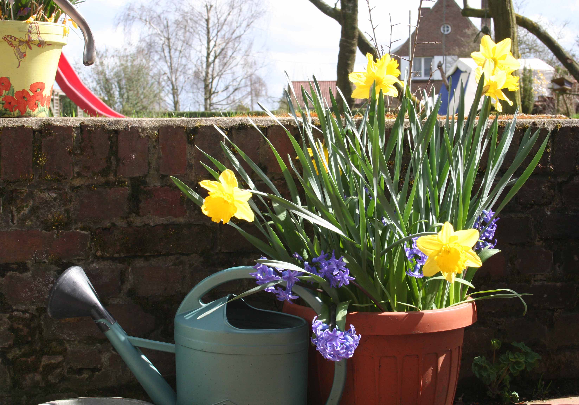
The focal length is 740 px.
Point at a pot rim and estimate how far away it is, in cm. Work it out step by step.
Position in the image: (401, 320)
Endpoints: (283, 309), (476, 320)
Apparent size = √((476 - 283)² + (320 - 309)²) = 193 px
True size ≈ 30.7 cm
Depth = focal length · true size / apparent size = 740 · 30.7 / 193 = 117.7 cm
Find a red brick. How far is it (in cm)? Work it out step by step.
Position in the image: (152, 240)
Endpoints: (94, 243), (211, 237)
Apparent size = √((211 - 94)² + (243 - 237)²) = 117 px
True size ≈ 22.5 cm
Depth = focal length · true size / apparent size = 740 · 22.5 / 117 = 142.3 cm
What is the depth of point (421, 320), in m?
1.179
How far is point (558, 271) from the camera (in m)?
1.568
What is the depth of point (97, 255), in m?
1.412
